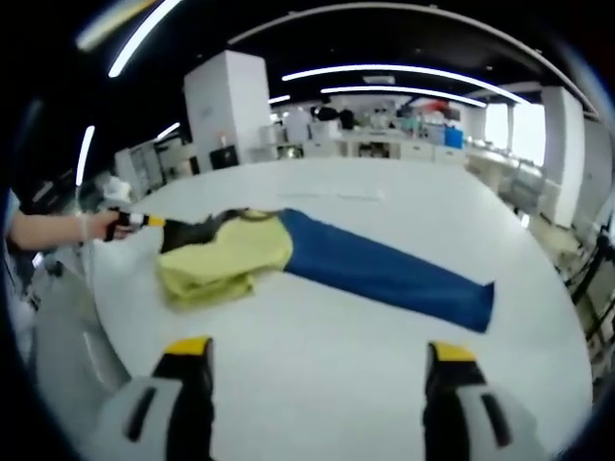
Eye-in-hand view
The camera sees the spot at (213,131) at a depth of 2404 millimetres.
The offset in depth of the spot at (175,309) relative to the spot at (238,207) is -315 millimetres.
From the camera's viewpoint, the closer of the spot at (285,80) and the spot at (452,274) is the spot at (452,274).
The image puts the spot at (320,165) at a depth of 904 millimetres.
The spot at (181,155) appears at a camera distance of 4249 millimetres.
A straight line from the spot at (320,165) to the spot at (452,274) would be 804 millimetres long.
